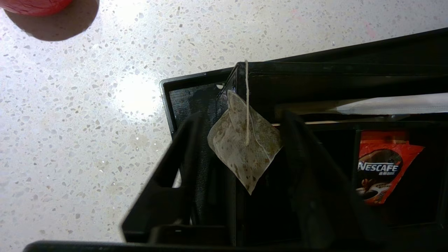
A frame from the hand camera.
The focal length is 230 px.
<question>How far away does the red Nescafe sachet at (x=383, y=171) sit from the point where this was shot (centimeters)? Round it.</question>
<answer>It's about 18 centimeters away.</answer>
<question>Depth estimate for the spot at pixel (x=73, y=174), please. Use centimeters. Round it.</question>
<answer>Close to 18 centimeters.</answer>
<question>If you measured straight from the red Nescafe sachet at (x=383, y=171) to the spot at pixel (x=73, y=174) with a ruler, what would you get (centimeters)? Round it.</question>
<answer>Around 25 centimeters.</answer>
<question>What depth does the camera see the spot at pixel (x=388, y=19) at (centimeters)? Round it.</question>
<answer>26 centimeters, roughly.</answer>
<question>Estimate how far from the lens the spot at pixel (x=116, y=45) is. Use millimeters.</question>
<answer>It's about 199 millimeters away.</answer>
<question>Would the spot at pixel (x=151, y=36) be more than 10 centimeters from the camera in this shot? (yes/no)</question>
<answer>yes</answer>
